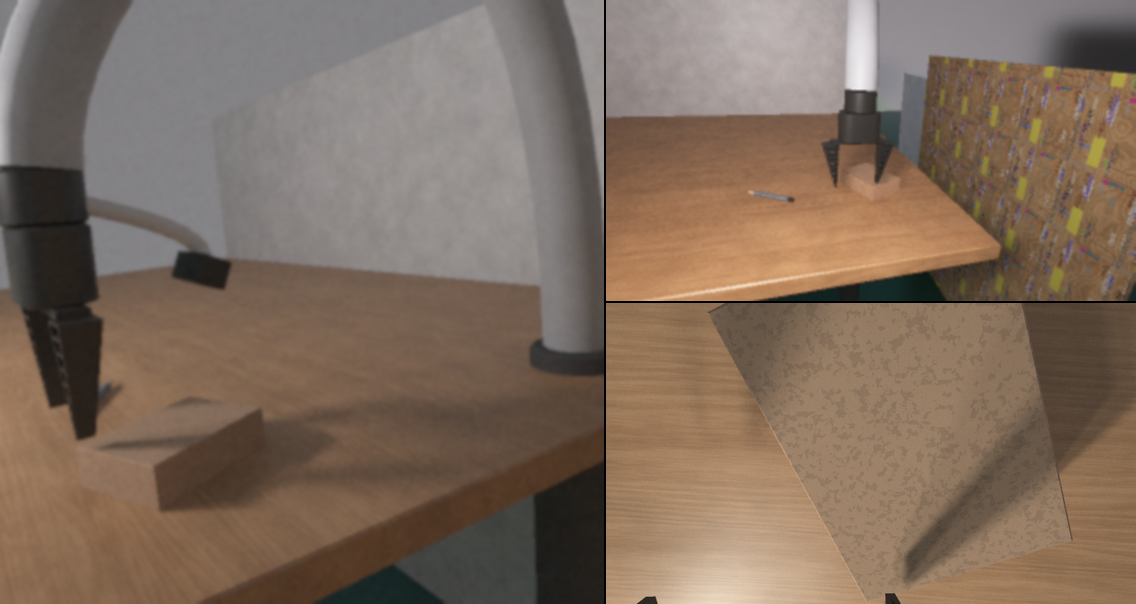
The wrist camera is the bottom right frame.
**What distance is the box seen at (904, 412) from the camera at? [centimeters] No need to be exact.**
approximately 10 cm

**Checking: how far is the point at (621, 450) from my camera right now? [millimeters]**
approximately 141 mm

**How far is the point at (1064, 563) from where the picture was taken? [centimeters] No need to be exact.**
approximately 16 cm

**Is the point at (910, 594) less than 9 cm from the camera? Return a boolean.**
false

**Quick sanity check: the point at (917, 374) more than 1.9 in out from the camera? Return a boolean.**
true

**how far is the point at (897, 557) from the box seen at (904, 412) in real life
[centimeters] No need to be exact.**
approximately 5 cm

